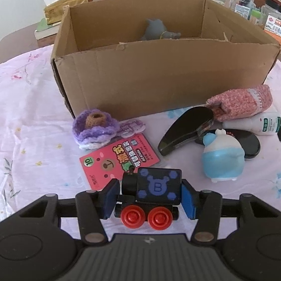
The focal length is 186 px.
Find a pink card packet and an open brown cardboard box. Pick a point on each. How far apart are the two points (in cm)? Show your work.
Pink card packet: at (119, 161), depth ≈ 19.2 cm
Open brown cardboard box: at (164, 81), depth ≈ 19.5 cm
Gap across the image ≈ 9.8 cm
Depth gap = 19.5 − 19.2 = 0.3 cm
Total distance = √(gap across the image² + depth gap²) = √(9.8² + 0.3²) = 9.8 cm
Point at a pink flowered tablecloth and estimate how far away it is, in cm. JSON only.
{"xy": [14, 126], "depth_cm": 22.2}
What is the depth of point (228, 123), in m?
0.219
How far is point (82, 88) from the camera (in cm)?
17.0
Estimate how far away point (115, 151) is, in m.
0.198
